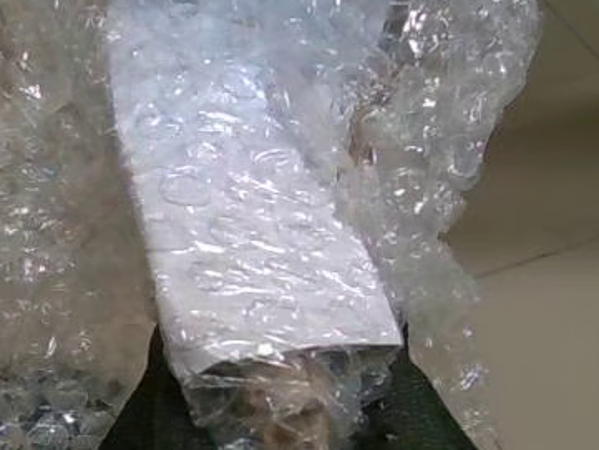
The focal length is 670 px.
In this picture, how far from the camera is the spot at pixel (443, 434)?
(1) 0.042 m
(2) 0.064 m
(2)

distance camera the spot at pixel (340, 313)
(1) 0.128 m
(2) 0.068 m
(2)

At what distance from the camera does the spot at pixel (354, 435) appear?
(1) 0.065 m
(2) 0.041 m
(1)

